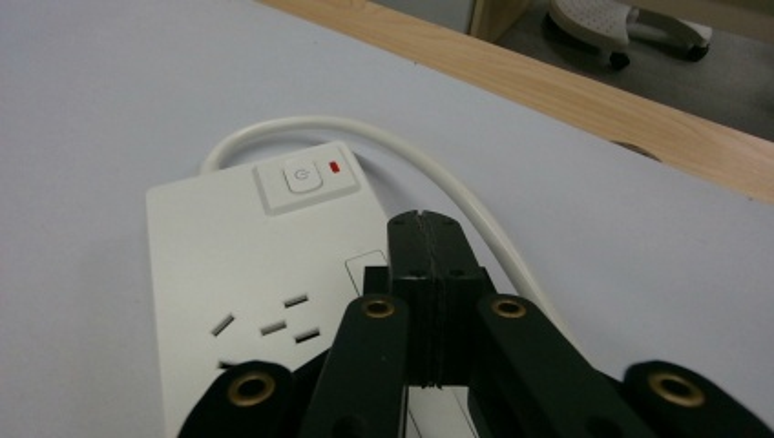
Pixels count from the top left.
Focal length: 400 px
Does the switch seen at (302,176) measure less than 30 mm from side to side? True or false?
Answer:
true
Depth estimate for the switch seen at (302,176), please. Report lengths in millimetres. Roughly is fine.
Answer:
160 mm
how far the switch seen at (302,176) from the power strip seen at (267,229)
Report lengths in millimetres. Roughly is fine.
Answer:
27 mm
